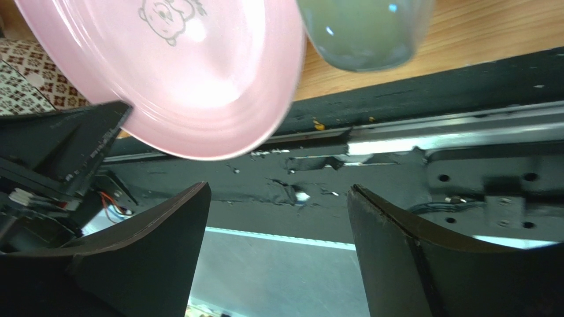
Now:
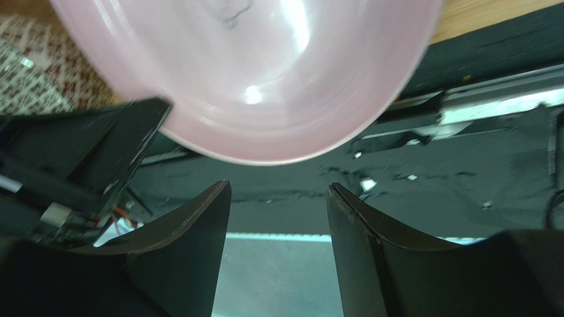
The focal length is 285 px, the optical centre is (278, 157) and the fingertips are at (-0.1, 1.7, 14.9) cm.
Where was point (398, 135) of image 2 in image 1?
[321, 159]
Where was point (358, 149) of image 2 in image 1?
[291, 166]
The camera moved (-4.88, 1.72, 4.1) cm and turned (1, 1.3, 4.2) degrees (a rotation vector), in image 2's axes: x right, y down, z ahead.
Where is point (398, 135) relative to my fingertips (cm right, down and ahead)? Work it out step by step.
Match in image 1: (321, 159)
Lens distortion: small
With the camera's turn undone = (321, 159) rotated by (-1, -1.3, -4.2) degrees = (315, 161)
Shift in x = 315 - 398 = -83 px
Pixels from centre = 315 - 278 = 37 px
Depth = (focal length · move right - pixels from centre · move ahead) / shift = (285 · (-4.88) - 37 · 4.1) / (-83) = (-1390.8 - 151.7) / (-83) = -1542.5 / (-83) = 18.6 cm
Right of the camera = (x - centre x) · depth / focal length = (398 - 278) · 18.6 / 285 = 7.8 cm
Down from the camera = (y - centre y) · depth / focal length = (135 - 157) · 18.6 / 285 = -1.4 cm
Offset = (right, down, depth) - fingertips = (7.8, -1.4, 18.6) - (-0.1, 1.7, 14.9) = (7.9, -3.1, 3.7) cm
Is that point where the fingertips would close? no
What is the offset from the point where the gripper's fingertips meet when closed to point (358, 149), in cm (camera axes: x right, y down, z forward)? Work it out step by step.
Match in image 1: (291, 166)
Lens distortion: small
With the camera's turn undone = (291, 166) rotated by (-1, -1.3, -4.2) degrees = (285, 170)
Shift in x = 285 - 358 = -73 px
Pixels from centre = 285 - 278 = 7 px
Depth = (focal length · move right - pixels from centre · move ahead) / shift = (285 · (-4.88) - 7 · 4.1) / (-73) = (-1390.8 - 28.7) / (-73) = -1419.5 / (-73) = 19.4 cm
Right of the camera = (x - centre x) · depth / focal length = (358 - 278) · 19.4 / 285 = 5.4 cm
Down from the camera = (y - centre y) · depth / focal length = (149 - 157) · 19.4 / 285 = -0.5 cm
Offset = (right, down, depth) - fingertips = (5.4, -0.5, 19.4) - (-0.1, 1.7, 14.9) = (5.5, -2.2, 4.5) cm
Is that point where the fingertips would close? no
